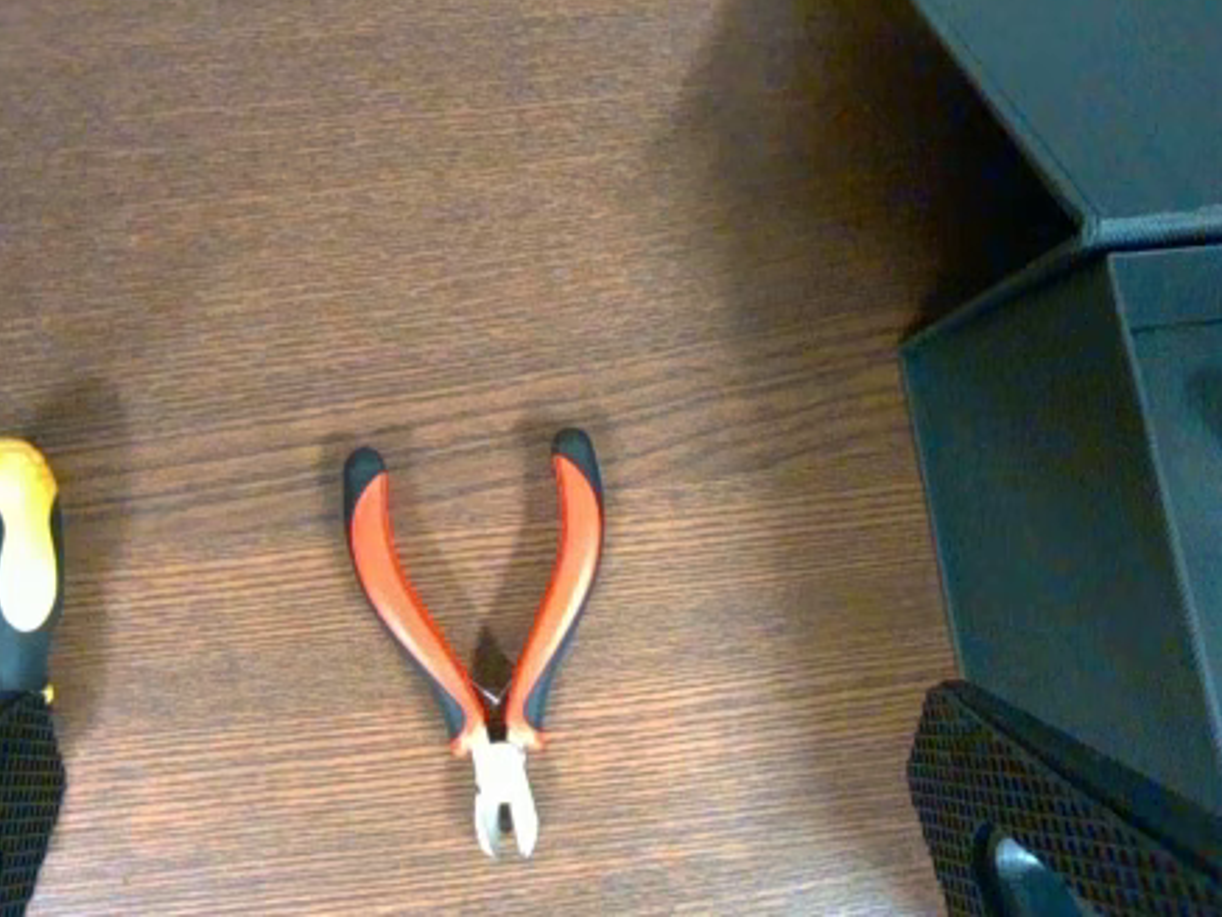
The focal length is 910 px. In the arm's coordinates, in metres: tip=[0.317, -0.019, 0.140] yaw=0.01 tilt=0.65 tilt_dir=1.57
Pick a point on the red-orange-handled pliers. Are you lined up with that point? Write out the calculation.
Red-orange-handled pliers: pixel (499, 750)
Going straight down, the gripper lands at: (483, 652)
Gap right in the picture ≈ 0.004 m
Gap up in the picture ≈ -0.023 m
Picture right, in the arm's axes = (cos(yaw), sin(yaw)) = (cos(0.01), sin(0.01)) = (1.000, 0.010)
Picture up, in the arm's axes = (-sin(yaw), cos(yaw)) = (-0.010, 1.000)
Move = gap right × picture right + gap up × picture up = 0.004 × (1.000, 0.010) + (-0.023) × (-0.010, 1.000) = (0.004, -0.023) m
New position = tip + move = (0.317, -0.019) + (0.004, -0.023) = (0.321, -0.042) m
Distance to move = √(0.004² + (-0.023)²) = 0.023 m
Lined up (within 0.02 m)? 0.023 ≥ 0.02, so no
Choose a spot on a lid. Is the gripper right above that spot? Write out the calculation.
Lid: pixel (1164, 37)
Going straight down, the gripper lands at: (483, 652)
Gap right in the picture ≈ 0.167 m
Gap up in the picture ≈ 0.151 m
Picture right, in the arm's axes = (cos(yaw), sin(yaw)) = (cos(0.01), sin(0.01)) = (1.000, 0.010)
Picture up, in the arm's axes = (-sin(yaw), cos(yaw)) = (-0.010, 1.000)
Move = gap right × picture right + gap up × picture up = 0.167 × (1.000, 0.010) + 0.151 × (-0.010, 1.000) = (0.165, 0.153) m
New position = tip + move = (0.317, -0.019) + (0.165, 0.153) = (0.482, 0.134) m
Distance to move = √(0.165² + 0.153²) = 0.225 m
Lined up (within 0.02 m)? 0.225 ≥ 0.02, so no
